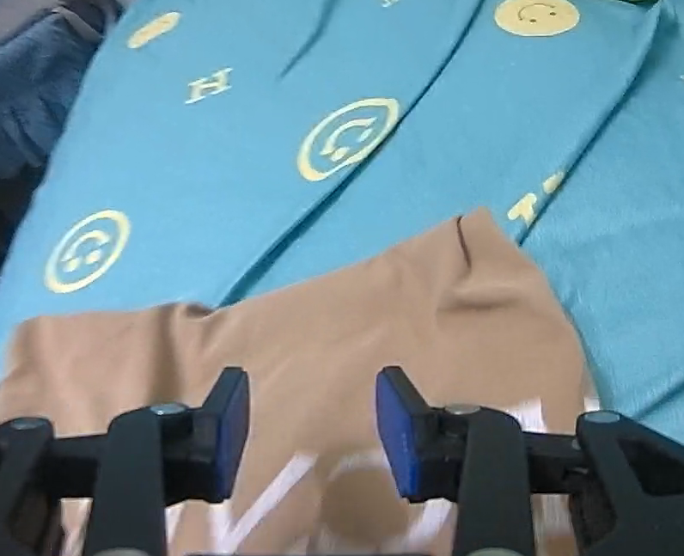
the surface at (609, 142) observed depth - 31.6 cm.
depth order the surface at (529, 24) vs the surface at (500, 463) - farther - The surface at (529, 24).
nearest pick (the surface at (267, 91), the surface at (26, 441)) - The surface at (26, 441).
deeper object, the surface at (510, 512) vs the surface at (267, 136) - The surface at (267, 136).
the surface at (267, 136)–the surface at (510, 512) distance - 37.0 cm.
